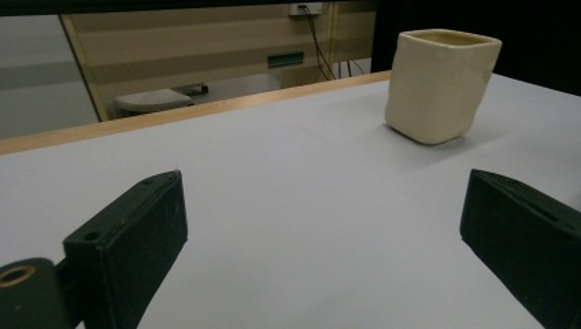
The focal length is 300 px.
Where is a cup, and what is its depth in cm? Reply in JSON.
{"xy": [444, 59], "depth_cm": 27.8}
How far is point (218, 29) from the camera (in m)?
1.331
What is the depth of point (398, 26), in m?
1.309
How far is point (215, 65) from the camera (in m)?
1.413
